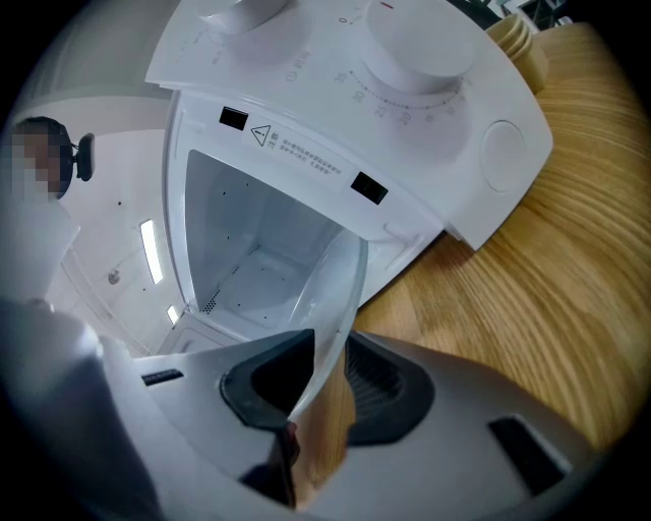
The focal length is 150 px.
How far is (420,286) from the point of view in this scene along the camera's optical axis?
125 millimetres

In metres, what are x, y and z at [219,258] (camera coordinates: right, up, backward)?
(-0.212, -0.003, -0.257)

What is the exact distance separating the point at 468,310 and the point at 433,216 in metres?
0.069

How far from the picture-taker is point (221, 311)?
253mm

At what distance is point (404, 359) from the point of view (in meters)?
0.061

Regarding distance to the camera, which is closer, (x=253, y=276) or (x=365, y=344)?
(x=365, y=344)

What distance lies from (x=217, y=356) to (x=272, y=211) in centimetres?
34.9

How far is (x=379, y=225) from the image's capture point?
0.106 m

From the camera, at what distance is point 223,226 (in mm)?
230

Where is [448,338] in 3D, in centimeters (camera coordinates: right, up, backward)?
(7.9, -5.4, -8.1)

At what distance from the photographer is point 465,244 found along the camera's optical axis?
3.84 inches

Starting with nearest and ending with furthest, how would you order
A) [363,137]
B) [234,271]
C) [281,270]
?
1. [363,137]
2. [234,271]
3. [281,270]

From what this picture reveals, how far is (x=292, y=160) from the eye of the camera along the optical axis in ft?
0.282

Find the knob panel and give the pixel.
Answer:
(407, 61)

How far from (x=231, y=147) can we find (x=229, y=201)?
16.6 cm

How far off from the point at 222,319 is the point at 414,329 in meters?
0.311

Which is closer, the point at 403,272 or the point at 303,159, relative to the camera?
the point at 303,159

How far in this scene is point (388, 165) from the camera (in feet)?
0.270
